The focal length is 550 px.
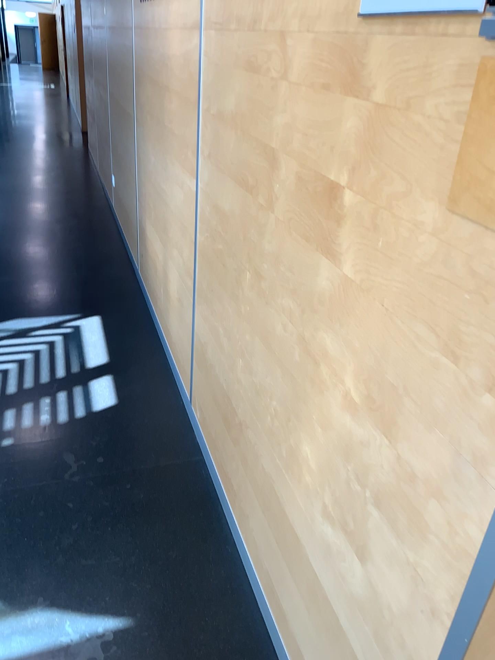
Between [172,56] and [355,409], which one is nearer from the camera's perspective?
[355,409]

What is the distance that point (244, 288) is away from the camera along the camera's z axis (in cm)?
159

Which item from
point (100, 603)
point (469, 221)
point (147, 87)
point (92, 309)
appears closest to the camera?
point (469, 221)

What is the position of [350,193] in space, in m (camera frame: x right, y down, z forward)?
(0.18, -0.23, 0.97)

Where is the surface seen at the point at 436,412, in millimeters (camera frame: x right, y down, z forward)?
(268, 127, 782)

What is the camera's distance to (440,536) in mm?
792

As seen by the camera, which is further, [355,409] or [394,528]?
[355,409]

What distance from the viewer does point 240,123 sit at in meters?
1.53

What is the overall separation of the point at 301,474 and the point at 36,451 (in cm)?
137

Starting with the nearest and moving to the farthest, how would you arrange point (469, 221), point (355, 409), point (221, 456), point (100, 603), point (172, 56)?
point (469, 221) < point (355, 409) < point (100, 603) < point (221, 456) < point (172, 56)

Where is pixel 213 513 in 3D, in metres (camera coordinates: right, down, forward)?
(-0.12, 0.69, 2.00)

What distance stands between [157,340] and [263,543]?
168 centimetres

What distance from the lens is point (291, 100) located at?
118cm

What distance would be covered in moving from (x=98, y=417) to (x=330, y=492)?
1555mm

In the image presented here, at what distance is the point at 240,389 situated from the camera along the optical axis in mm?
1706

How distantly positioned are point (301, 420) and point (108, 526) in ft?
3.31

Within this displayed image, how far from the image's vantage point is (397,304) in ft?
2.81

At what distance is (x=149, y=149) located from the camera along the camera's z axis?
3057 mm

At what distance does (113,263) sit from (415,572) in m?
3.59

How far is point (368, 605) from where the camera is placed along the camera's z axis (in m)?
1.02

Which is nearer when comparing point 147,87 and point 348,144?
point 348,144

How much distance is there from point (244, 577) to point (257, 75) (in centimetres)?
148

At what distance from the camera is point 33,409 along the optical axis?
8.09 ft
